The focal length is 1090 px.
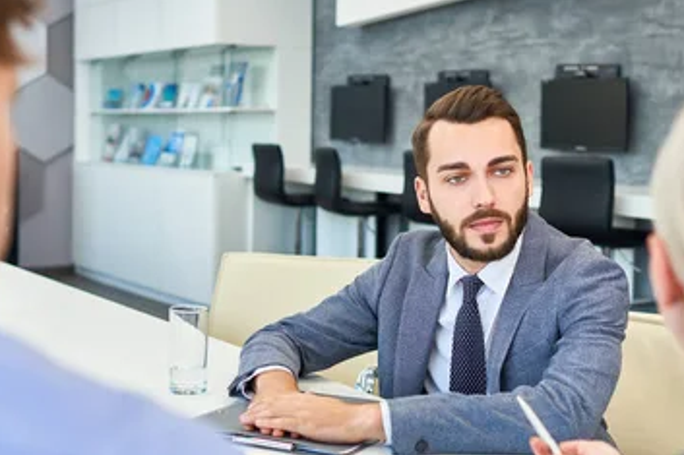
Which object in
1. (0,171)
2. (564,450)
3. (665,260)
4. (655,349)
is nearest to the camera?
(0,171)

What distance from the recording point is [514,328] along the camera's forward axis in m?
1.80

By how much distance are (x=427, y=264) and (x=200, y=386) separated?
18.5 inches

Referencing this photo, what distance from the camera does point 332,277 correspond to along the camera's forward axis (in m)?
2.45

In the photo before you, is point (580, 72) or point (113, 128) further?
point (113, 128)

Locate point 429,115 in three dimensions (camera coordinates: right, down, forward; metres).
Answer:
(0.16, -0.21, 2.04)

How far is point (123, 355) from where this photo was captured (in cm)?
212

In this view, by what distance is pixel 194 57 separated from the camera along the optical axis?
8008 mm

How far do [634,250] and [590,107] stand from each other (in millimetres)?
753

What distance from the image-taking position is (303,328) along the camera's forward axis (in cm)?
205

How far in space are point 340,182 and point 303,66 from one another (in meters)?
1.58

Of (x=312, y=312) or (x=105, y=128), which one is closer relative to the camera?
(x=312, y=312)

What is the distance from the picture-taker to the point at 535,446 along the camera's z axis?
1276 millimetres

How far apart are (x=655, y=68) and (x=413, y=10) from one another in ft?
5.64

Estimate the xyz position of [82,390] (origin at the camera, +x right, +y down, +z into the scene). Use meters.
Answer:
(-0.13, 0.08, 0.57)

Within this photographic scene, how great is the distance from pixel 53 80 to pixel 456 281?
7320 millimetres

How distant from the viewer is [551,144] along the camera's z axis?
5692mm

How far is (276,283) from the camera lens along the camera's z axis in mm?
2535

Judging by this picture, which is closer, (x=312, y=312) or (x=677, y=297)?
(x=677, y=297)

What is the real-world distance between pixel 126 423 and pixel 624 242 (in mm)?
4356

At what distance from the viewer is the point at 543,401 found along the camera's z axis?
159 centimetres

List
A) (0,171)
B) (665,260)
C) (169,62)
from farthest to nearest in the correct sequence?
1. (169,62)
2. (665,260)
3. (0,171)

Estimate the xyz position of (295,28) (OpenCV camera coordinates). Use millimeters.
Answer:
(-315, -1350, 7422)
